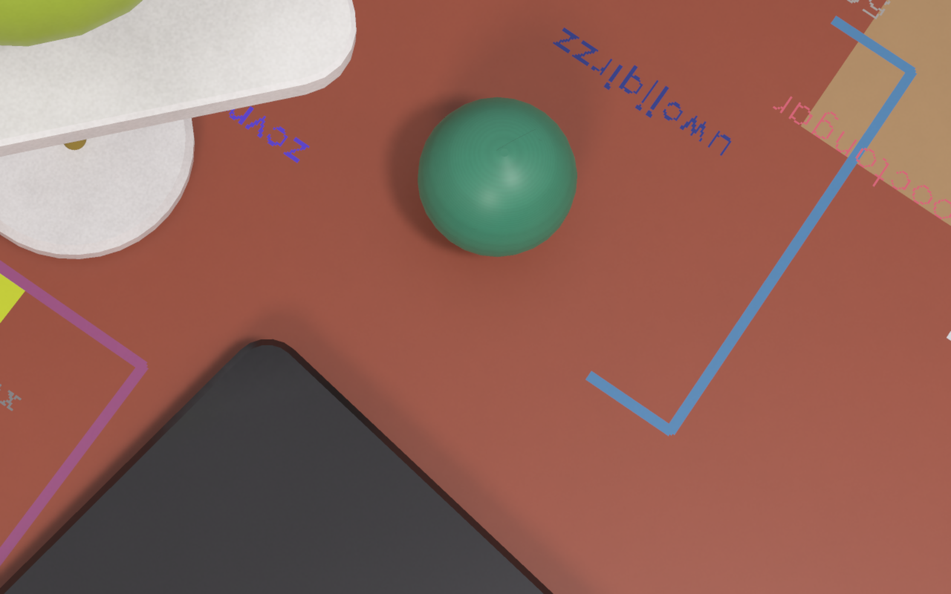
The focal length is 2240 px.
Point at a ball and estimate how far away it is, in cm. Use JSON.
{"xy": [497, 177], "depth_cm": 53.9}
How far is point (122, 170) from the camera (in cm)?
56.4
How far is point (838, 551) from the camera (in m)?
0.562
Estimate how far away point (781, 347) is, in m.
0.574
